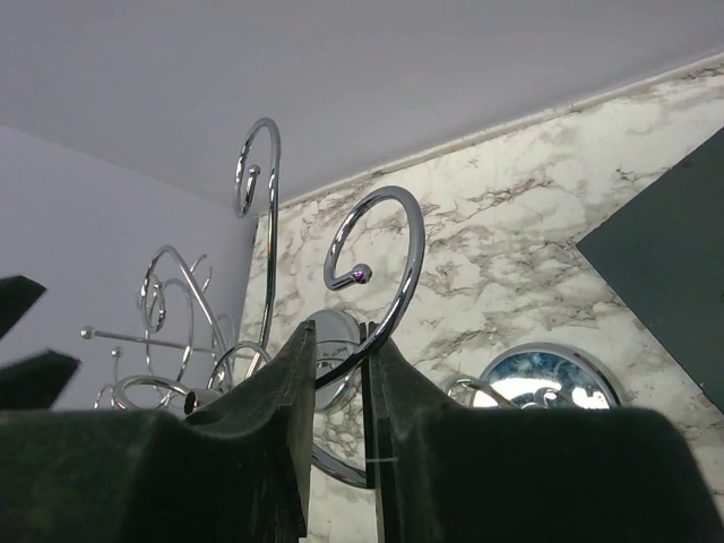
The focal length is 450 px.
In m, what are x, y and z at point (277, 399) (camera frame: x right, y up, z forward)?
(-0.017, -0.024, 0.084)

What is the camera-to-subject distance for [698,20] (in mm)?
366

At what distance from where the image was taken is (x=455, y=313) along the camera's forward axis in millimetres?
505

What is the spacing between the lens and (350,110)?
55.2 cm

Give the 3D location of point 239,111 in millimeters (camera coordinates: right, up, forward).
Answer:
(-166, 215, 581)

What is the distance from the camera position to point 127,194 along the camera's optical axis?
763mm

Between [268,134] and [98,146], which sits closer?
[268,134]

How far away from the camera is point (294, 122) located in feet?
1.943

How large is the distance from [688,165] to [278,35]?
387 mm

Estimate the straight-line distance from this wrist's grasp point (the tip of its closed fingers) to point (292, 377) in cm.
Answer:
5.4

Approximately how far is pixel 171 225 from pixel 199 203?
0.245ft

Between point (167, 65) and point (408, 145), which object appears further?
point (408, 145)

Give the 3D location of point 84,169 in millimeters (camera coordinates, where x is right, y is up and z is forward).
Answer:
(-461, 173, 719)

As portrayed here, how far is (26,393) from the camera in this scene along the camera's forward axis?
6.82 inches

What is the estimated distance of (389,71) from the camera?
47.7cm

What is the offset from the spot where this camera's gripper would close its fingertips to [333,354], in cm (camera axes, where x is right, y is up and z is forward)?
(-3.7, -8.7, 44.6)

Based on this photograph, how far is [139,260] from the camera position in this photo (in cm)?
76.7

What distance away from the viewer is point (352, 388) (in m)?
0.585

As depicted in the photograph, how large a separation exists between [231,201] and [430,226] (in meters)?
0.470

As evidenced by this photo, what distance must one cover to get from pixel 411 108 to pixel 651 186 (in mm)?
281

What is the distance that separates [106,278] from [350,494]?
1.704ft

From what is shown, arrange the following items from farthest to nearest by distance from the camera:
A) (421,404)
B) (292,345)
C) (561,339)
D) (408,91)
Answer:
1. (408,91)
2. (561,339)
3. (292,345)
4. (421,404)

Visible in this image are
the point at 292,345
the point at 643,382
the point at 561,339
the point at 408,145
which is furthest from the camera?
the point at 408,145

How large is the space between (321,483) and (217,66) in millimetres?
534

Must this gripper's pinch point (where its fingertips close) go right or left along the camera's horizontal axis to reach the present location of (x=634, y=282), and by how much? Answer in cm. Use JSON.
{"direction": "right", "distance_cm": 21.6}

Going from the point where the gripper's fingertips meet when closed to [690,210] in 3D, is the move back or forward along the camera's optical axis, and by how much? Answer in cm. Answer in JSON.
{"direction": "forward", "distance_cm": 17.9}
